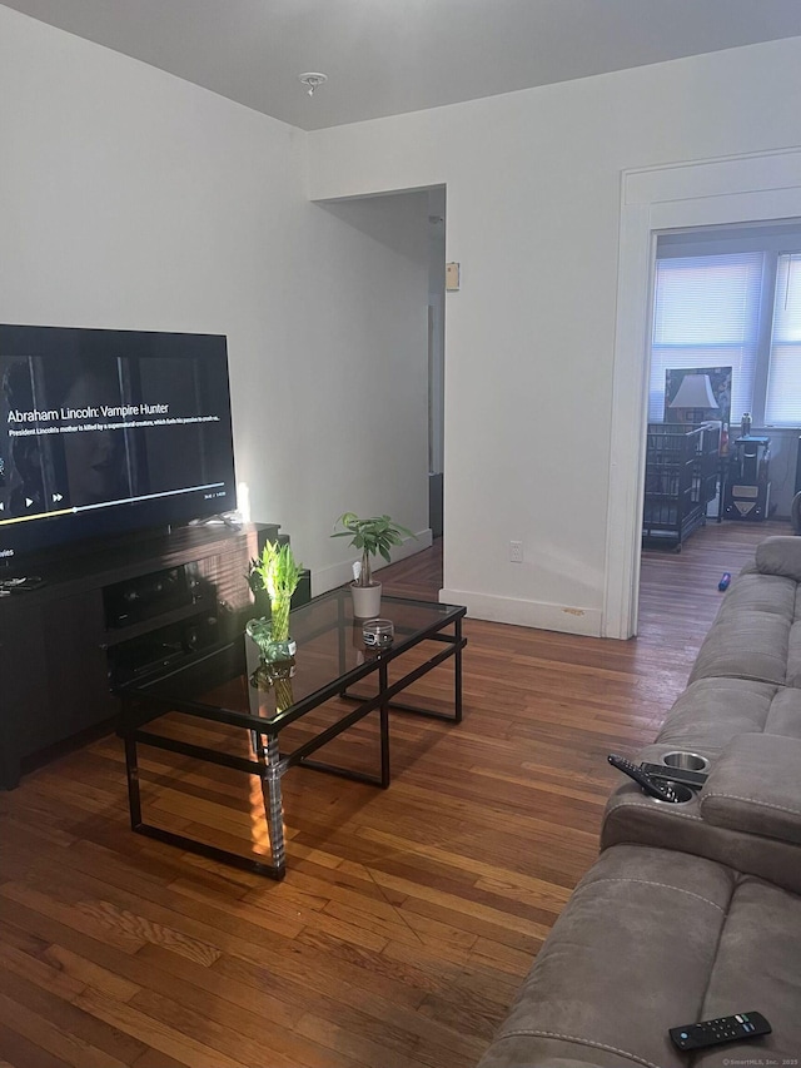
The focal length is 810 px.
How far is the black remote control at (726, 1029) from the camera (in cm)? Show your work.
Edges: (670, 1043), (769, 1023)
Physical size across the line of sight ~ 12.8 cm
Apparent size = sqrt((769 - 670)**2 + (1043 - 1023)**2) = 101 px
Distance from the camera = focal length * physical size / apparent size = 810 * 12.8 / 101 = 102.7 cm
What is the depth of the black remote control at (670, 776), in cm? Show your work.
Edges: (640, 769), (706, 781)
Physical size across the line of sight ~ 13.4 cm
Apparent size = sqrt((706 - 640)**2 + (781 - 769)**2) = 67 px
Distance from the camera = focal length * physical size / apparent size = 810 * 13.4 / 67 = 162.0 cm
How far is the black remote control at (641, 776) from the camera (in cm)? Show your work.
Edges: (607, 757), (676, 801)
Physical size across the line of sight ~ 15.9 cm
Apparent size = sqrt((676 - 607)**2 + (801 - 757)**2) = 82 px
Distance from the camera = focal length * physical size / apparent size = 810 * 15.9 / 82 = 157.1 cm
